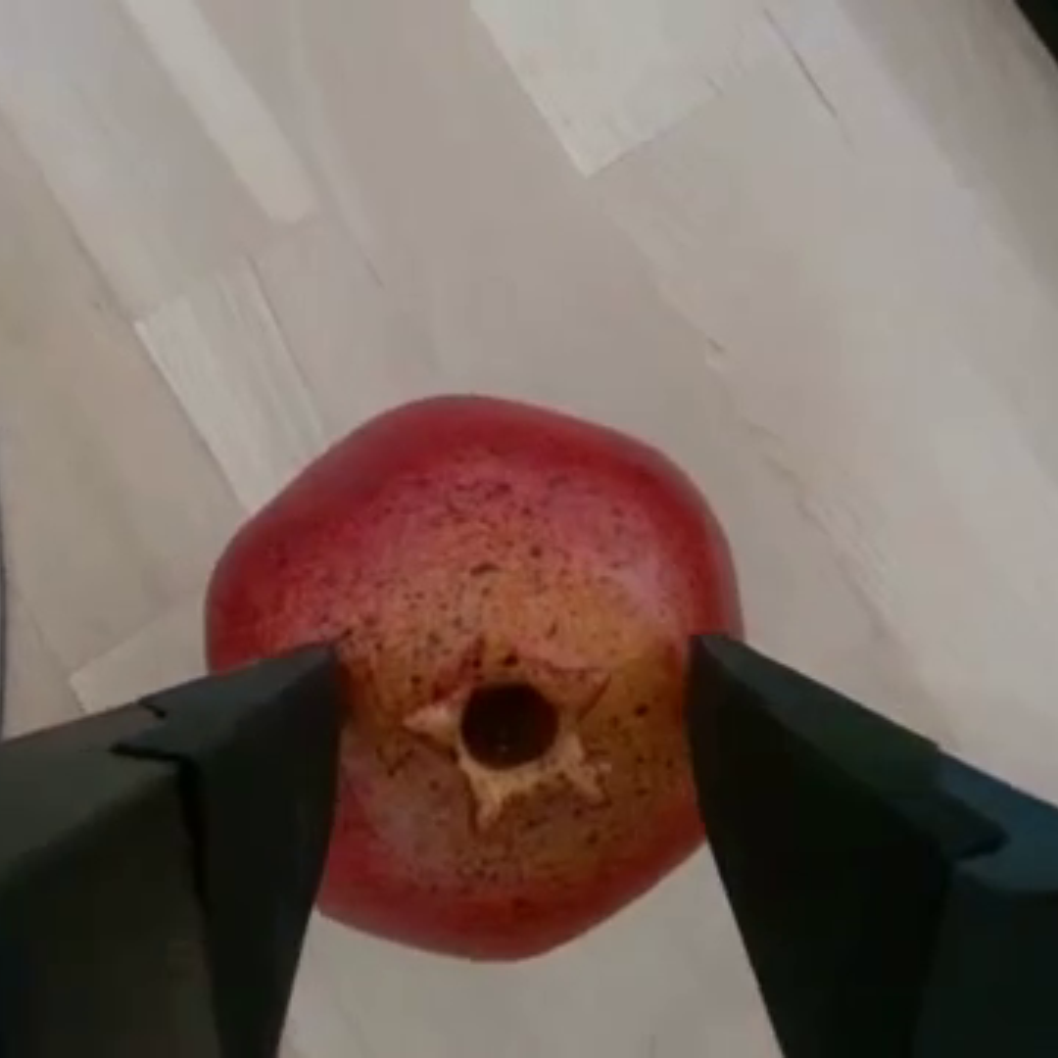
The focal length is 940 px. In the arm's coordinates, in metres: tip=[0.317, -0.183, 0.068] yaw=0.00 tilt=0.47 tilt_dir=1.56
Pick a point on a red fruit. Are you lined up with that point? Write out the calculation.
Red fruit: pixel (477, 674)
Where the gripper would land: (513, 680)
Error right in the image ≈ -0.004 m
Error up in the image ≈ 0.001 m
Image right, in the arm's axes = (cos(yaw), sin(yaw)) = (cos(0.00), sin(0.00)) = (1.000, 0.000)
Image up, in the arm's axes = (-sin(yaw), cos(yaw)) = (0.000, 1.000)
Move = error right × image right + error up × image up = -0.004 × (1.000, 0.000) + 0.001 × (0.000, 1.000) = (-0.004, 0.001) m
Target = tip + move = (0.317, -0.183) + (-0.004, 0.001) = (0.313, -0.182) m
Distance to move = √((-0.004)² + 0.001²) = 0.004 m
Lined up (within 0.02 m)? 0.004 < 0.02, so yes
